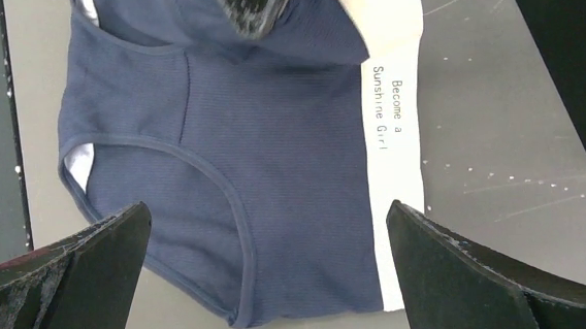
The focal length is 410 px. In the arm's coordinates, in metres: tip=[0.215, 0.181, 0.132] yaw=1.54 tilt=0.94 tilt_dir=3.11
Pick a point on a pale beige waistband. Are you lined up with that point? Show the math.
Pale beige waistband: at (394, 176)
Where the gripper would land if lowered straight down: (270, 201)
Offset right in the image: about 0.082 m
Offset up in the image: about 0.017 m
Image right, in the arm's axes = (cos(yaw), sin(yaw)) = (cos(1.54), sin(1.54)) = (0.031, 1.000)
Image up, in the arm's axes = (-sin(yaw), cos(yaw)) = (-1.000, 0.031)
Move = offset right * image right + offset up * image up = 0.082 * (0.031, 1.000) + 0.017 * (-1.000, 0.031) = (-0.014, 0.083) m
Goal = tip + move = (0.215, 0.181) + (-0.014, 0.083) = (0.201, 0.264) m
Distance to move = sqrt((-0.014)^2 + 0.083^2) = 0.084 m
Lined up (within 0.02 m)? 0.084 >= 0.02, so no
